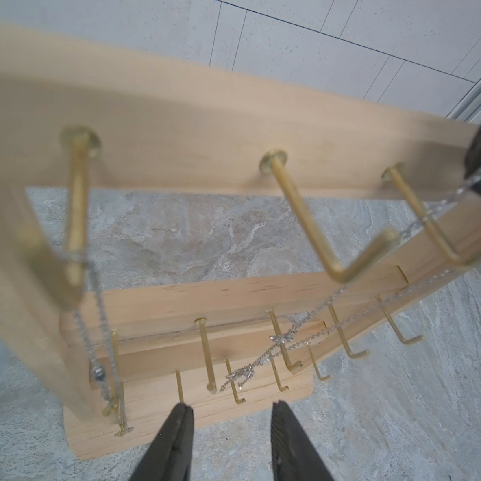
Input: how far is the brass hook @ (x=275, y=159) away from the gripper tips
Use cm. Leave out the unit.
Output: 7.9
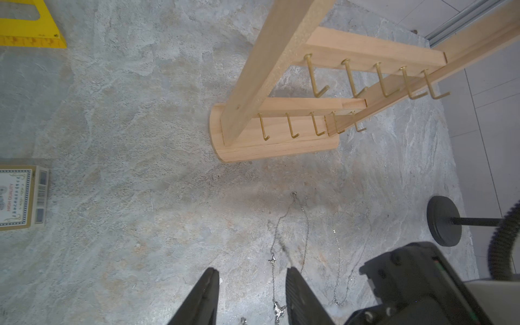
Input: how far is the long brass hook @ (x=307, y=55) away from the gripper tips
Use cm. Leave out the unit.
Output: 14.0
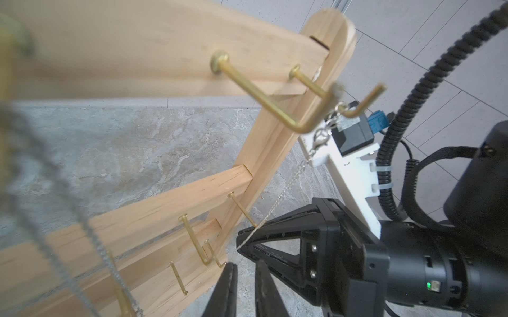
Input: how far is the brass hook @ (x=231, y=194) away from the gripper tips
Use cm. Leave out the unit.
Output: 5.4
